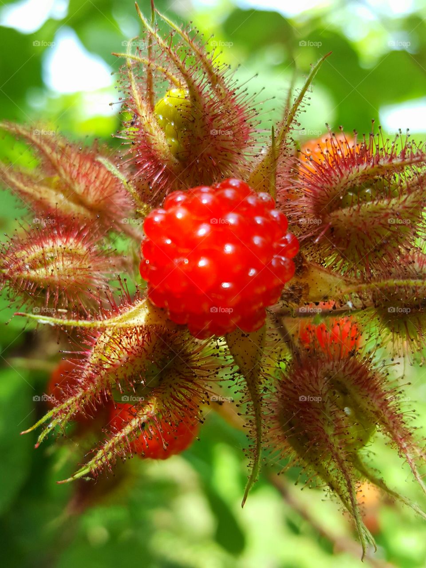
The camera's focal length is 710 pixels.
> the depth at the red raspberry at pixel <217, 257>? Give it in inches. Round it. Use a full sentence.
The picture puts the red raspberry at pixel <217, 257> at a depth of 2 inches.
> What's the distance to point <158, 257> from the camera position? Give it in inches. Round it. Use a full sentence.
The estimated depth of point <158, 257> from the camera is 2 inches.
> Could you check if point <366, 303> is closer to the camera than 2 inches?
No.
